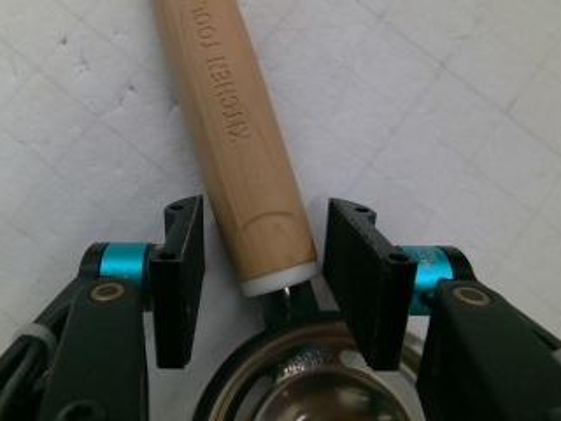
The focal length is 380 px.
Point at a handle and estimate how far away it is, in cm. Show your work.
Location: (218, 78)
Edge pixels: (196, 151), (278, 125)
Apparent size = sqrt((278 - 196)^2 + (151 - 125)^2) = 86 px
Real size ≈ 2.2 cm
Distance = focal length * real size / apparent size = 380 * 2.2 / 86 = 9.7 cm
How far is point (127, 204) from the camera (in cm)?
11.0
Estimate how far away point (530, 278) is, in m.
0.111
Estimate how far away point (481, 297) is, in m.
0.065
